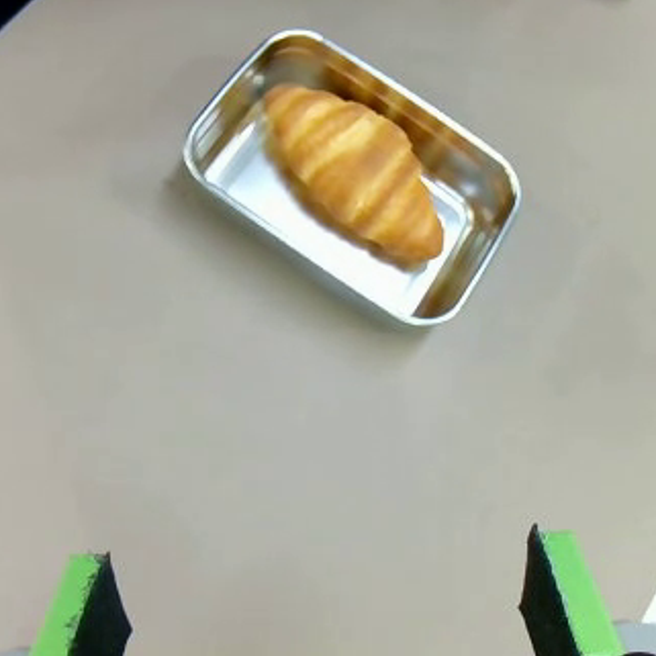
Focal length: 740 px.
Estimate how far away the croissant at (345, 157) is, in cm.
47.0
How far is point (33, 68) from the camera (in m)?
0.459
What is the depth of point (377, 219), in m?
0.445
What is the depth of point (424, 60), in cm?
51.0
